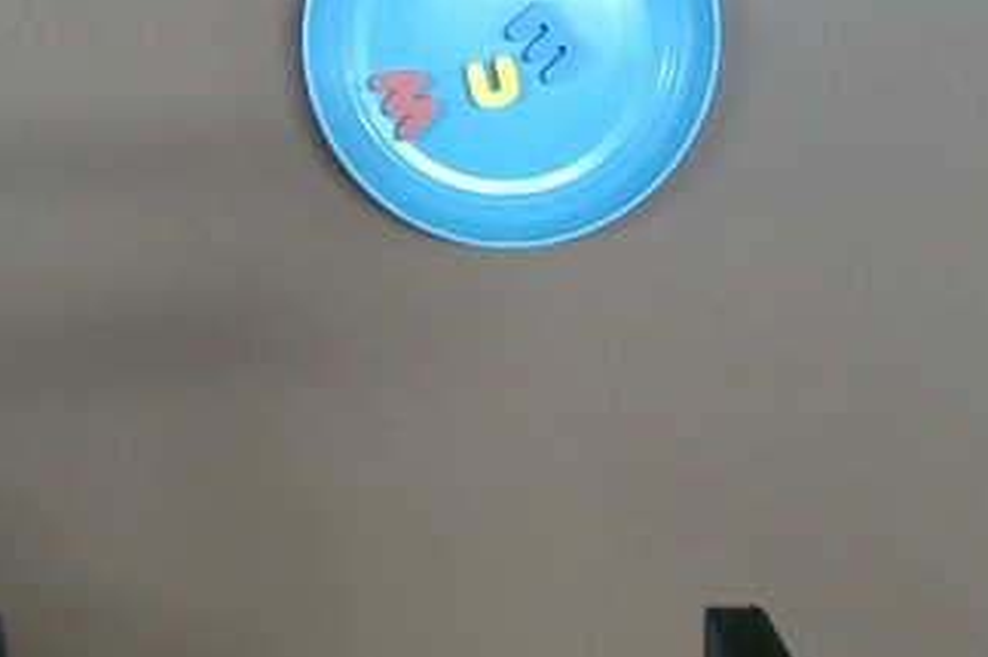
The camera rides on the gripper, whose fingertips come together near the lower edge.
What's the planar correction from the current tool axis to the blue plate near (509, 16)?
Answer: 49 millimeters right / 99 millimeters up.
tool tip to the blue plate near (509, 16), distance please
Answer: About 439 millimeters.
